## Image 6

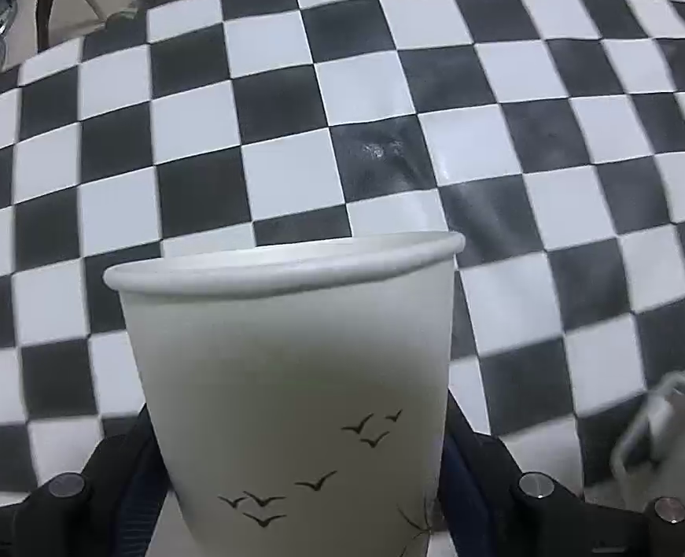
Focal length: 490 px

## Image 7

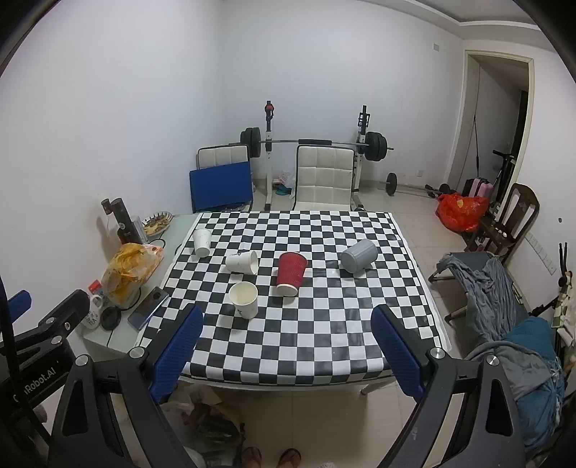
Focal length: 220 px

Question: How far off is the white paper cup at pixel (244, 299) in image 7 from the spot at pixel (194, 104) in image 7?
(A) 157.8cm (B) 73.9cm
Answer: A

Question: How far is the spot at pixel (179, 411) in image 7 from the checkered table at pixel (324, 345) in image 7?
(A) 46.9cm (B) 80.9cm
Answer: B

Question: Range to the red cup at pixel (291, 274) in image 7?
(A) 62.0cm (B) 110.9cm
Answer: A

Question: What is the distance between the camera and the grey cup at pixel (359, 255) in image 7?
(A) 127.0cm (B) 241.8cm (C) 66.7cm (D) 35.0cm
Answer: C

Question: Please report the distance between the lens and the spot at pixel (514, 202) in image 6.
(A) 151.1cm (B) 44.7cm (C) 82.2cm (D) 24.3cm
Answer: D

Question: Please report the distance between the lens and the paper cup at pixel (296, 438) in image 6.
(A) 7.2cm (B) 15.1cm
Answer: A

